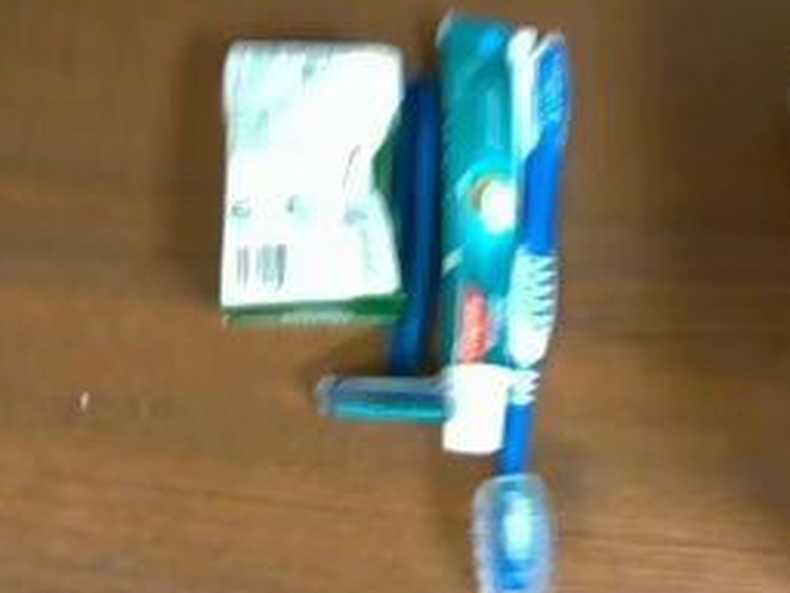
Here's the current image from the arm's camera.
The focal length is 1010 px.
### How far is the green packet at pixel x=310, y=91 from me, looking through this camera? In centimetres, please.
31.5 centimetres

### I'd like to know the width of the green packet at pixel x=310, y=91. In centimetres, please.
5.0 centimetres

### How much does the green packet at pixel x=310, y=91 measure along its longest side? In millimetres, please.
89 millimetres

